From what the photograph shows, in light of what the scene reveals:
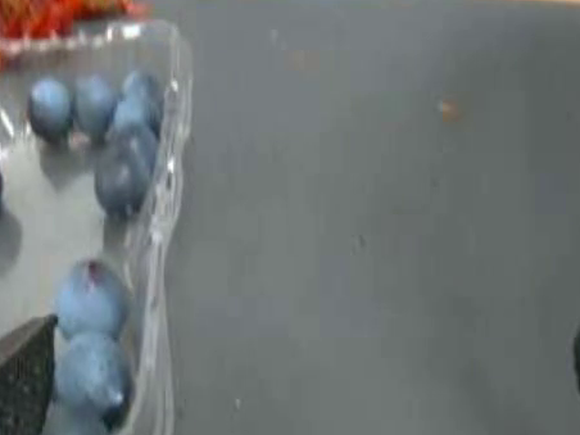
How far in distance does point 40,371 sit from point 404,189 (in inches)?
6.28

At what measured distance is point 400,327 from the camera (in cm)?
18.7

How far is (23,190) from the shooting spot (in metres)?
0.24

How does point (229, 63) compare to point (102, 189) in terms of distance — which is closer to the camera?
point (102, 189)

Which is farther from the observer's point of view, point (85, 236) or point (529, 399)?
point (85, 236)

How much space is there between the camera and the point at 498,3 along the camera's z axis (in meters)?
0.38

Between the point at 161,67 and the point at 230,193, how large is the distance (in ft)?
0.20

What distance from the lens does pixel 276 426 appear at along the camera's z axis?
160 mm

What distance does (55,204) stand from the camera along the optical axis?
0.769 feet

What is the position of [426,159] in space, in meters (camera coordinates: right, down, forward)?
(0.054, -0.017, 0.255)

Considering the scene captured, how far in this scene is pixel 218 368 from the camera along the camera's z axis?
175 millimetres

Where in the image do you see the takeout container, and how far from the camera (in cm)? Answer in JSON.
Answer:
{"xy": [14, 267], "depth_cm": 20.8}

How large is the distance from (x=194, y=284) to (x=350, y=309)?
5.1 cm

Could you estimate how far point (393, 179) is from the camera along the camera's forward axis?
24.6cm

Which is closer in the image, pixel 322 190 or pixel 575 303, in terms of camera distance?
pixel 575 303

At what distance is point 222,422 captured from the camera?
0.16 meters

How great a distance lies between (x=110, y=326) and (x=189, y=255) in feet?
0.17

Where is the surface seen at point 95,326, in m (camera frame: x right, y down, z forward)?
(-0.051, 0.021, 0.159)
